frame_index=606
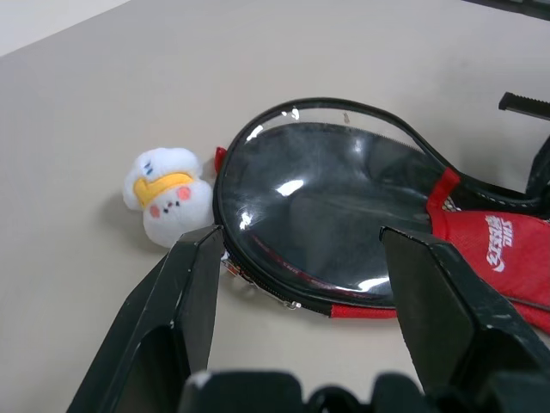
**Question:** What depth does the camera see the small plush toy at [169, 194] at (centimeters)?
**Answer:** The camera is 19.3 centimetres from the small plush toy at [169, 194].

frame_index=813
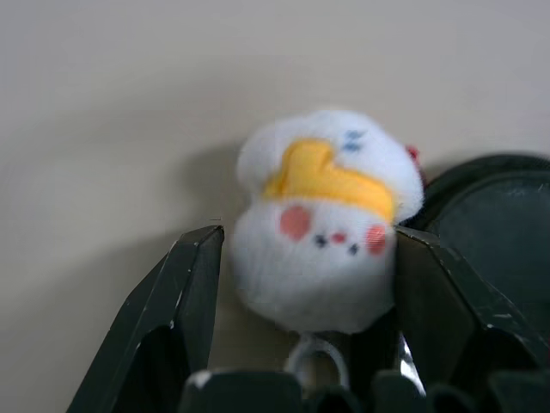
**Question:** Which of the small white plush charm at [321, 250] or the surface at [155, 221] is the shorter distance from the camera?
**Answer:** The closer one is the small white plush charm at [321, 250].

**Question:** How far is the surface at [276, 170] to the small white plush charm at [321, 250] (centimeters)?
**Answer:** About 2.6 centimetres, straight-line.

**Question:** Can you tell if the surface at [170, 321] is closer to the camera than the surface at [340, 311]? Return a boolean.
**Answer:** true

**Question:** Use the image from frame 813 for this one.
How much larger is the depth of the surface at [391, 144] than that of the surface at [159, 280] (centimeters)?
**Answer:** 3.3 centimetres, approximately.

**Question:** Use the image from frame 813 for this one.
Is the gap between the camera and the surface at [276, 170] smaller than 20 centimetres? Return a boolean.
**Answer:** true

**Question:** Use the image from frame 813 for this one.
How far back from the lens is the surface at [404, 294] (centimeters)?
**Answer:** Looks like 9.0 centimetres.

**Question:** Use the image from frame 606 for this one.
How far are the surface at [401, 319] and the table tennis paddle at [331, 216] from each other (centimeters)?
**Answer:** About 14.1 centimetres.

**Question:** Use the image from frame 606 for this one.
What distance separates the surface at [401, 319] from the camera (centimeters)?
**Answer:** It's roughly 9.0 centimetres from the lens.

